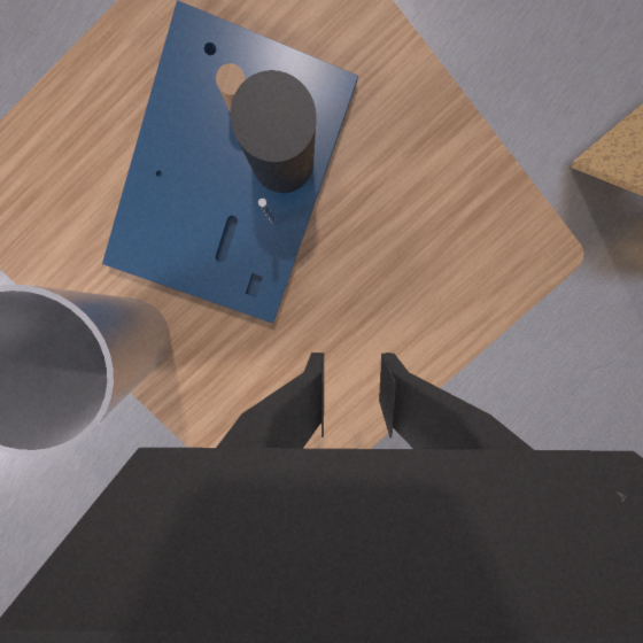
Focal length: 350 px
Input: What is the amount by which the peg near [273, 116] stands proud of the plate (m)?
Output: 0.070 meters.
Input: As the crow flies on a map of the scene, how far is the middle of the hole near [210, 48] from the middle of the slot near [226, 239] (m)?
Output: 0.127 meters.
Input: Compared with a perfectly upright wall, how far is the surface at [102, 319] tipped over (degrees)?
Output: 7 degrees.
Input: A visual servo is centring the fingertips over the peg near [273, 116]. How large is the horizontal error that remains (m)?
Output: 0.130 meters.
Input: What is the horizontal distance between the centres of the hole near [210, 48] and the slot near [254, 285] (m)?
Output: 0.163 meters.
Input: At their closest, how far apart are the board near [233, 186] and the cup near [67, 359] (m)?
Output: 0.016 meters.
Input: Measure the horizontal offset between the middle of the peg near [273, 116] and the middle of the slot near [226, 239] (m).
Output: 0.069 meters.
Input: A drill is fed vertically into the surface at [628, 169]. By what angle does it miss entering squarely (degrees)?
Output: 44 degrees.
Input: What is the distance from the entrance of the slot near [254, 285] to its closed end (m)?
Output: 0.007 meters.
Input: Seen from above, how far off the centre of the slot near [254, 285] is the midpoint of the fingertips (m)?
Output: 0.069 meters.
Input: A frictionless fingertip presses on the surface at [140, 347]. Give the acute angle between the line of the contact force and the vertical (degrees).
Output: 83 degrees.
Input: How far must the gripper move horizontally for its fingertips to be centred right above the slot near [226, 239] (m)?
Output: 0.105 meters.
